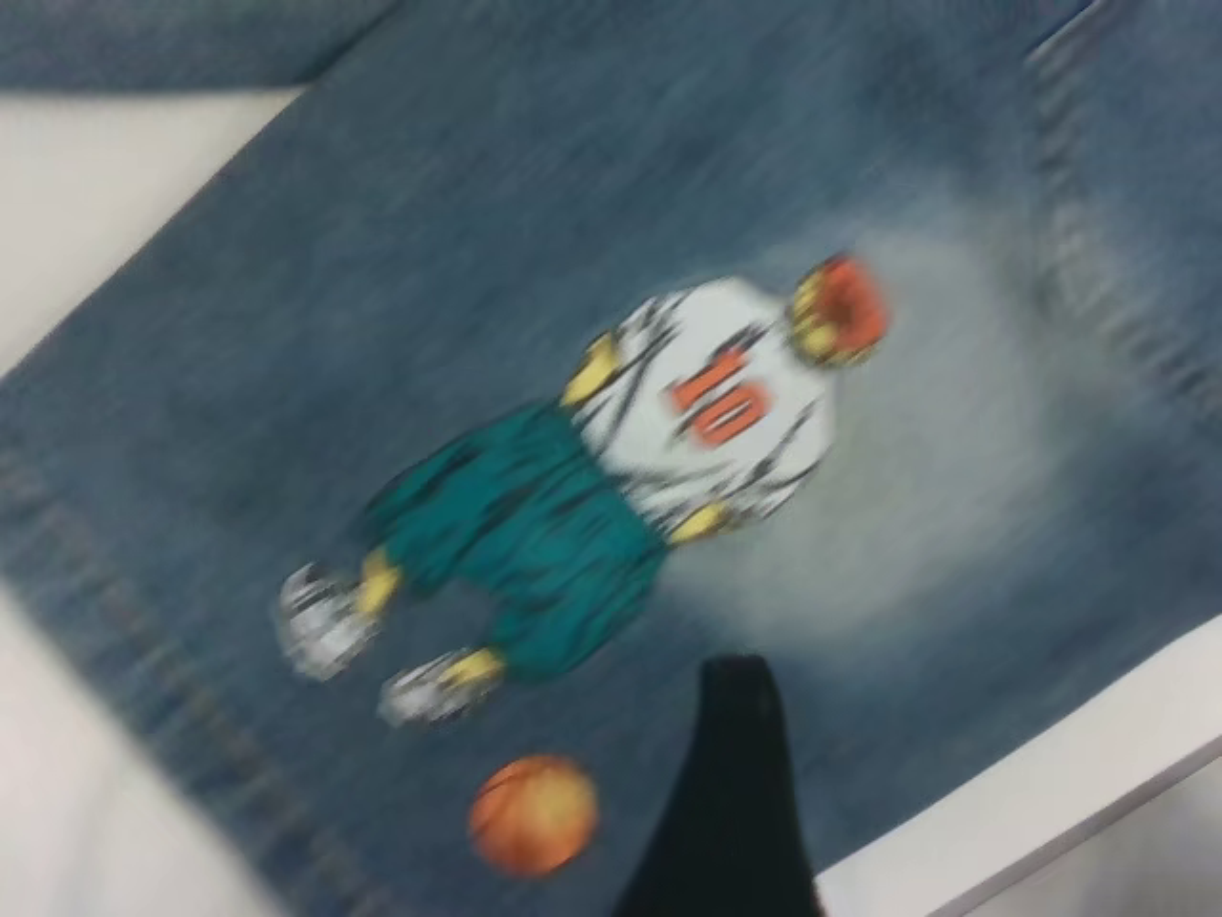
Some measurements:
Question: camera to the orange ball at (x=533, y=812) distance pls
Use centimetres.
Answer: 27.8

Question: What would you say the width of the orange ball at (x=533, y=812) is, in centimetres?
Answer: 3.1

